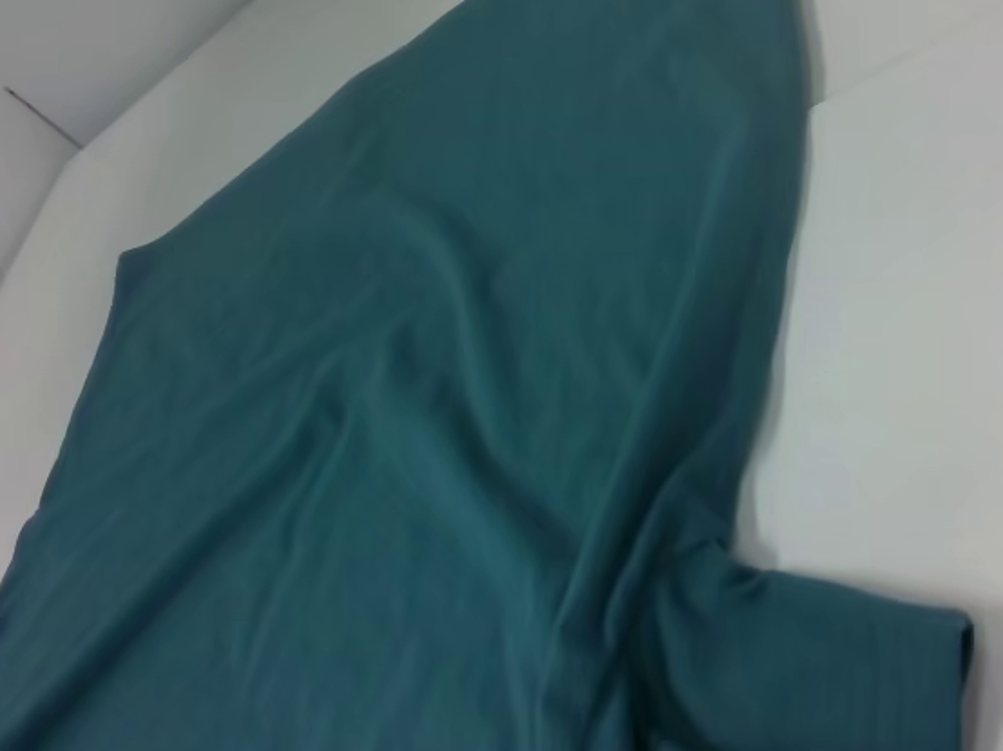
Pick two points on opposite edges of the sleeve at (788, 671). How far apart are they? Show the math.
Real size ≈ 8.1 cm
Opposite edges: (640, 668), (964, 676)
Size in the image = sqrt((964 - 640)^2 + (676 - 668)^2) = 324 px
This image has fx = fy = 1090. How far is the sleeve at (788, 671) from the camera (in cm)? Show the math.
Distance = focal length * real size / size in the image = 1090 * 8.1 / 324 = 27.2 cm
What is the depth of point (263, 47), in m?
0.934
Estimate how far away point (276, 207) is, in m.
0.687
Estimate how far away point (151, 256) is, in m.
0.802
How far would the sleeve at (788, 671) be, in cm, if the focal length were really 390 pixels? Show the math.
Distance = focal length * real size / size in the image = 390 * 8.1 / 324 = 9.8 cm
